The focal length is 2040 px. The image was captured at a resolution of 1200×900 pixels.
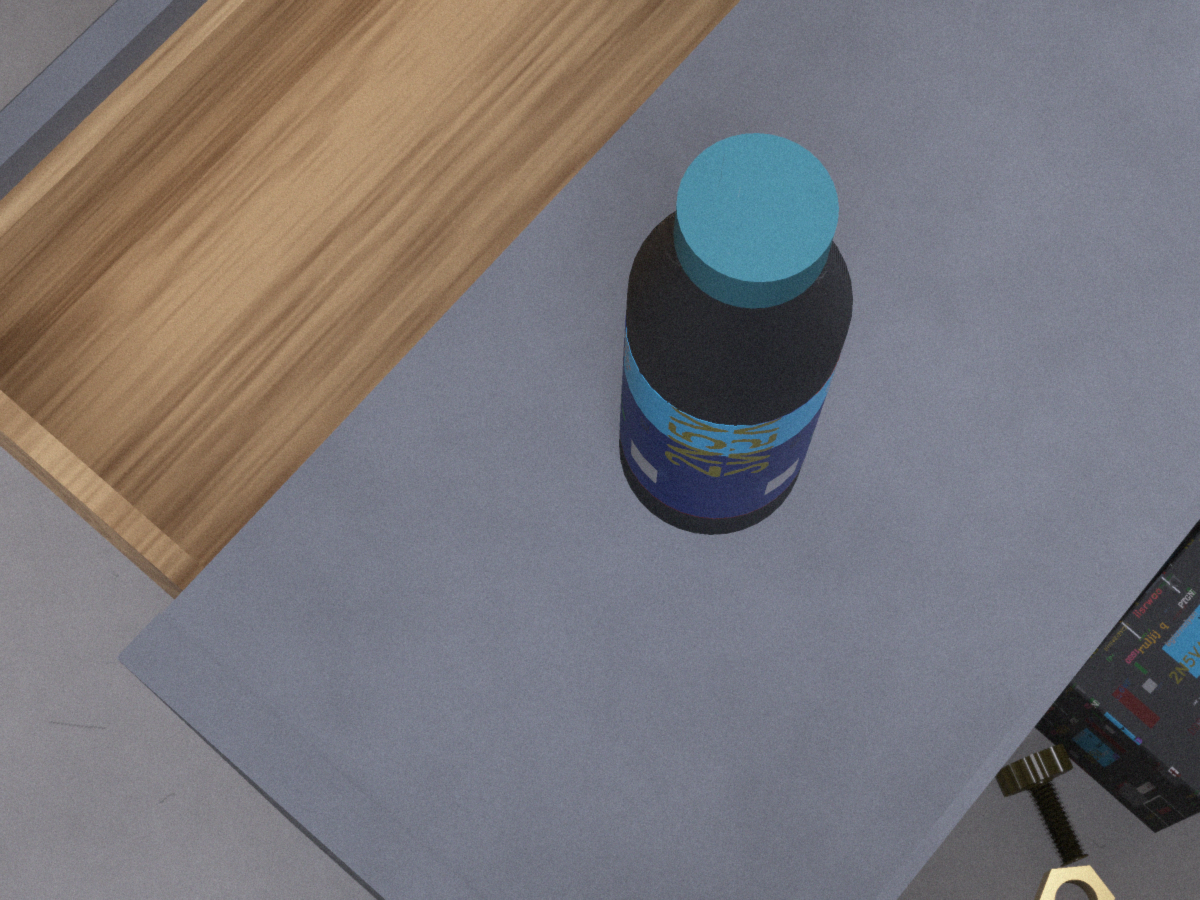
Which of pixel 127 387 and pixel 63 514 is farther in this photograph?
pixel 63 514

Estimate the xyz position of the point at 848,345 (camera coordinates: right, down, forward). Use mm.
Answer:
(64, -27, 524)

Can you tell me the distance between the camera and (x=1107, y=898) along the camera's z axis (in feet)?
2.541

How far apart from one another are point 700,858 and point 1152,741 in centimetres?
30.1

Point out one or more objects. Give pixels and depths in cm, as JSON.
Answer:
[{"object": "bolt", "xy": [1039, 784], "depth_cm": 78.1}]

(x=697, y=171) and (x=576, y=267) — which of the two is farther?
(x=576, y=267)

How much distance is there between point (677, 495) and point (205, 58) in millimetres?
212

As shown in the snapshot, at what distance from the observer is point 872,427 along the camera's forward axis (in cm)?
51.7

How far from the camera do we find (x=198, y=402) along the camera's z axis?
619 mm

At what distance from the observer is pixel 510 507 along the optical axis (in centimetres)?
51.0

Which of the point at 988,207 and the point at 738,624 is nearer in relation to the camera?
the point at 738,624

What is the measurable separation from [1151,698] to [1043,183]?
0.874 feet

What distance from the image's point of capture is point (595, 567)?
1.659 ft

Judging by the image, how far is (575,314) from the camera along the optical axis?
1.726ft

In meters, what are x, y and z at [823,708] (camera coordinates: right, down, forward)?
(0.054, 0.063, 0.496)

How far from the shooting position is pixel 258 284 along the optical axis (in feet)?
2.069

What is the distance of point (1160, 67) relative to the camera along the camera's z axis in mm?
549

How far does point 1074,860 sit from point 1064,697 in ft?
0.222
